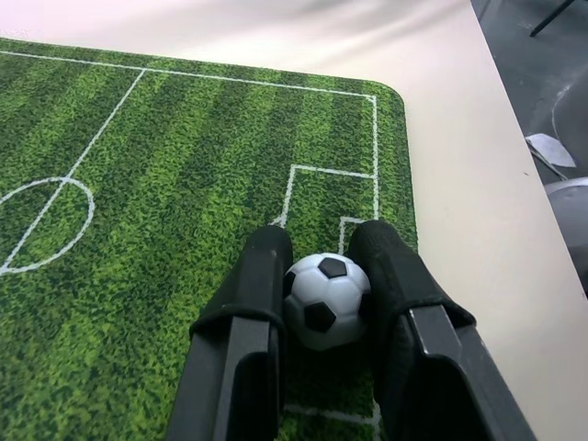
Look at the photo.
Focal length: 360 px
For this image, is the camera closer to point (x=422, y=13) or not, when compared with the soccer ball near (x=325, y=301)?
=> no
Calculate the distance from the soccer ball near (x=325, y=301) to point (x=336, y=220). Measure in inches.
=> approx 1.7 inches
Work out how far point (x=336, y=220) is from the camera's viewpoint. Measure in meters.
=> 0.113 meters or so.
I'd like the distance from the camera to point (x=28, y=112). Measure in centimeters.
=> I'd say 14.6 centimeters.
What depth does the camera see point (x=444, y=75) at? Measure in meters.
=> The camera is 0.163 meters from point (x=444, y=75).
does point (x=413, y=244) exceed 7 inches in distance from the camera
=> no
